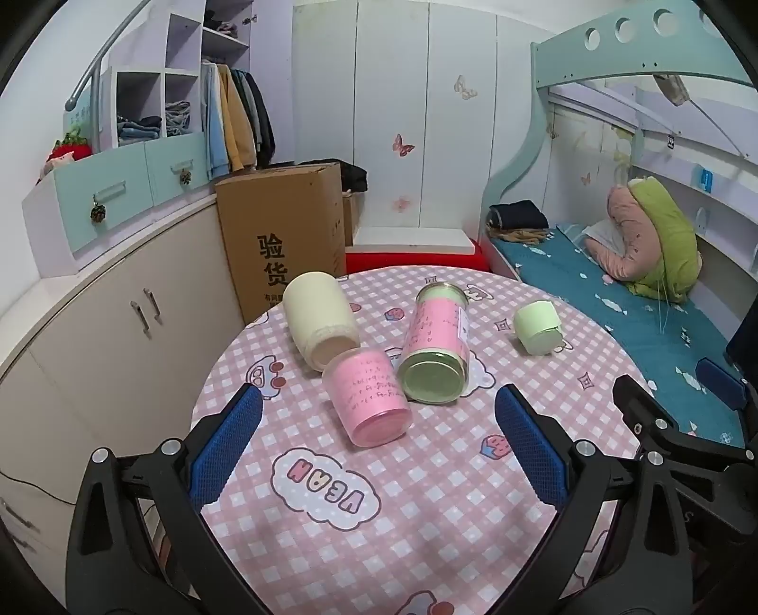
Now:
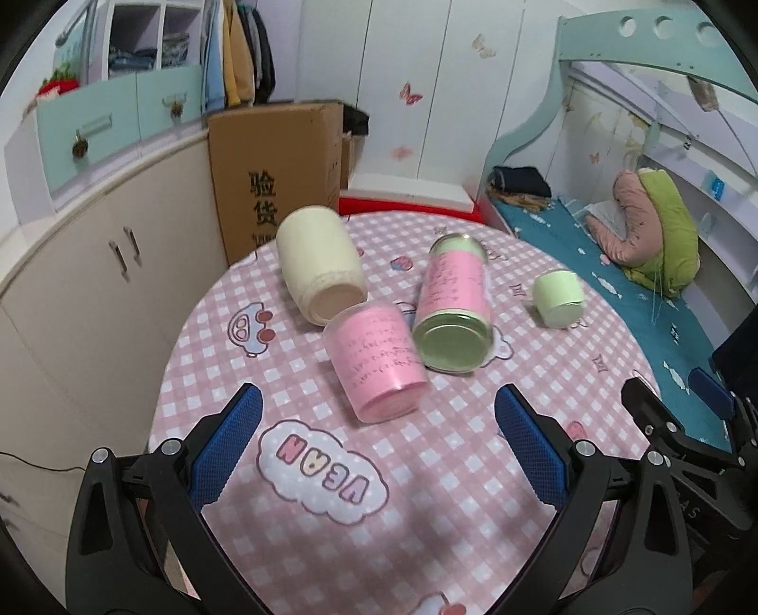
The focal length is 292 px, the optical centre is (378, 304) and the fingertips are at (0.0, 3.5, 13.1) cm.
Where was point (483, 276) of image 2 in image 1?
[458, 317]
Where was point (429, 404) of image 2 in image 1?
[416, 431]
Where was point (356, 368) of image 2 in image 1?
[347, 401]
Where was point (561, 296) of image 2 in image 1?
[538, 325]
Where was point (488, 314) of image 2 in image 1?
[462, 351]
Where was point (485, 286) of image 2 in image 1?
[459, 327]
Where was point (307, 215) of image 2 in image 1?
[307, 278]
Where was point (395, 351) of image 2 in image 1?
[378, 385]
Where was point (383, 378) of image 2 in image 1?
[368, 407]
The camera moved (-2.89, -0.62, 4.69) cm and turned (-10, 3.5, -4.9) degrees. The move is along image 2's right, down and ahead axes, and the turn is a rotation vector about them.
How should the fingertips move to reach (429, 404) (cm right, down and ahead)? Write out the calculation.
Match in image 1: (416, 431)
Lens distortion: small
Without the rotation = (416, 431) rotated by (10, -3.5, 4.9) degrees = (388, 376)
Shift in x = 388 - 429 = -41 px
Pixels from centre = 388 - 378 = 10 px
Depth = (focal length * move right - pixels from centre * move ahead) / shift = (292 * (-2.89) - 10 * 4.69) / (-41) = (-843.88 - 46.9) / (-41) = -890.78 / (-41) = 21.7 cm
Right of the camera: about 4.0 cm
Down from the camera: about 7.8 cm
From the fingertips = (right, down, depth) - fingertips = (4.0, 7.8, 21.7) - (0.0, 3.5, 13.1) = (4.0, 4.3, 8.6) cm
Is that point where the fingertips would close? no
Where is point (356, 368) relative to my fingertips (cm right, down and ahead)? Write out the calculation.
Match in image 1: (347, 401)
Lens distortion: small
Without the rotation = (347, 401) rotated by (10, -3.5, 4.9) degrees = (325, 344)
Shift in x = 325 - 356 = -31 px
Pixels from centre = 325 - 378 = -53 px
Depth = (focal length * move right - pixels from centre * move ahead) / shift = (292 * (-2.89) - (-53) * 4.69) / (-31) = (-843.88 - (-248.57)) / (-31) = -595.31 / (-31) = 19.2 cm
Right of the camera = (x - centre x) * depth / focal length = (356 - 378) * 19.2 / 292 = -1.4 cm
Down from the camera = (y - centre y) * depth / focal length = (368 - 304) * 19.2 / 292 = 4.2 cm
From the fingertips = (right, down, depth) - fingertips = (-1.4, 4.2, 19.2) - (0.0, 3.5, 13.1) = (-1.4, 0.7, 6.1) cm
Is that point where the fingertips would close? no
